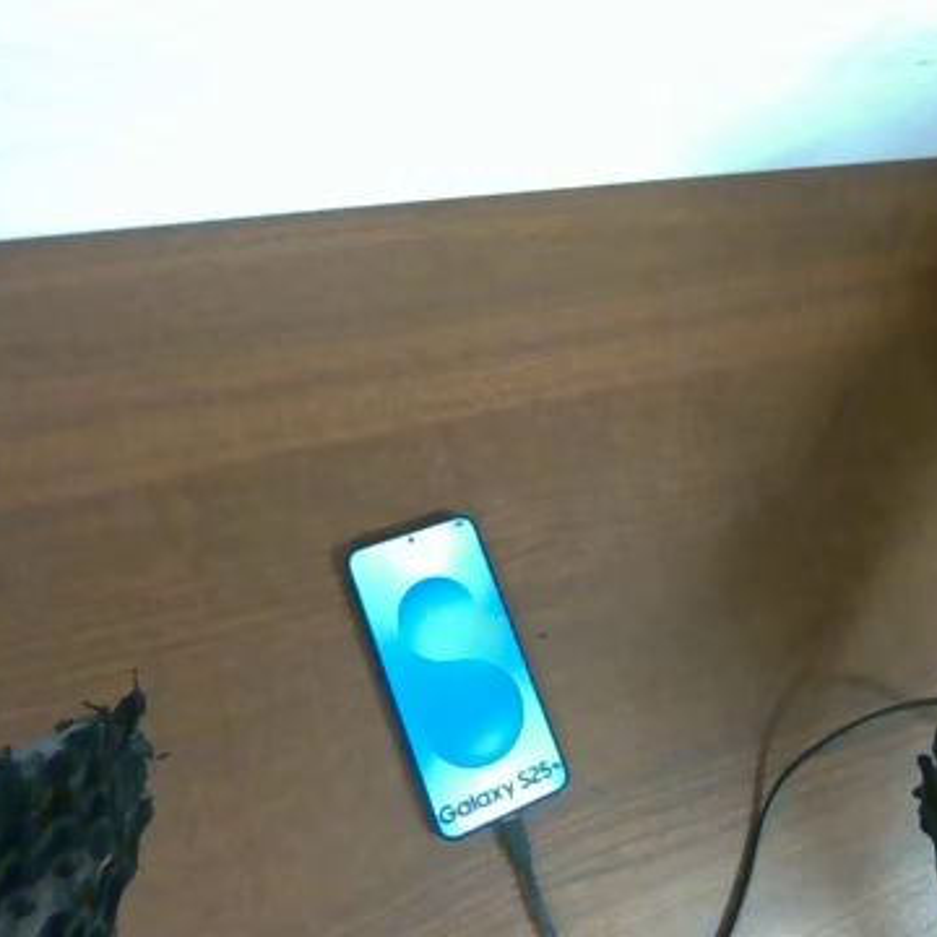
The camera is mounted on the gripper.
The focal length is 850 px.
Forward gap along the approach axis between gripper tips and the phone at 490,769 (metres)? Roughly 0.256 metres ahead of the tips.
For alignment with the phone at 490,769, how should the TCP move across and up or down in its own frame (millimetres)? Go 33 millimetres to the left and 261 millimetres down.
